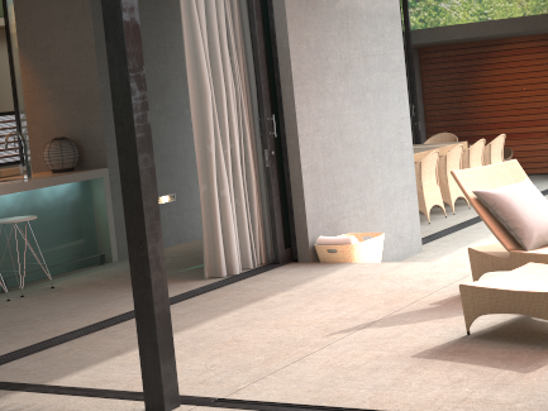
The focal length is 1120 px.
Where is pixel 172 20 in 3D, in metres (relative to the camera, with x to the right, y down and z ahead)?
(-1.05, -1.93, 11.59)

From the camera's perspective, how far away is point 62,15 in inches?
424

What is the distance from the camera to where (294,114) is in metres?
9.51

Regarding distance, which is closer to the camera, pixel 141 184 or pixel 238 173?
pixel 141 184

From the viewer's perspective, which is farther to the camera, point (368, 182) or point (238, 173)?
point (368, 182)

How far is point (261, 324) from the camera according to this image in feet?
24.0

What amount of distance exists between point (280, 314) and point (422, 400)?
242 centimetres

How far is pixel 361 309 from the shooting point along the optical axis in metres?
7.47

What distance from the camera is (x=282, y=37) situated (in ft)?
31.0

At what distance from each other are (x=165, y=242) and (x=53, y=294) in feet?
7.48

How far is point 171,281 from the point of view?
365 inches

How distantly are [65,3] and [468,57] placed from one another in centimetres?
1283

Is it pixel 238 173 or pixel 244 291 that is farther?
pixel 238 173

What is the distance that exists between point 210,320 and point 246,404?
2186 mm

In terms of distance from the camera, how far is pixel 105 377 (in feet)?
20.8

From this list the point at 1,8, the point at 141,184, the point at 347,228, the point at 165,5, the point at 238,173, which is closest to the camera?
the point at 141,184

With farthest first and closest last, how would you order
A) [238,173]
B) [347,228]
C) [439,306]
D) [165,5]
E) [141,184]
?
[165,5], [347,228], [238,173], [439,306], [141,184]

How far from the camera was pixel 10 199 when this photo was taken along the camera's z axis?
9890 mm

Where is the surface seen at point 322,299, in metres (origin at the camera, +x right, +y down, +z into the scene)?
(0.34, 0.66, 7.96)

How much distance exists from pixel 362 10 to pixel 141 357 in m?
5.90

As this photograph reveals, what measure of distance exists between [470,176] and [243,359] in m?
2.34

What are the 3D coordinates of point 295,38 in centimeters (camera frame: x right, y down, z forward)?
(19, -143, 952)

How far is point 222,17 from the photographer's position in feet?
30.3
